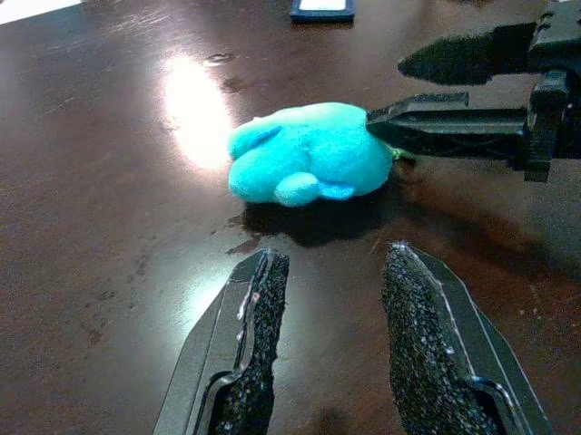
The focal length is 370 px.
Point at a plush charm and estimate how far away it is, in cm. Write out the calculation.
Position in the image: (297, 156)
Edge pixels: (233, 165), (386, 144)
Apparent size = √((386 - 233)² + (165 - 144)²) = 154 px
Real size ≈ 8.4 cm
Distance = focal length · real size / apparent size = 370 · 8.4 / 154 = 20.2 cm
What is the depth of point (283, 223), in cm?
21.0
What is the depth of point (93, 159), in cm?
26.1
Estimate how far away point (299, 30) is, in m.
0.395
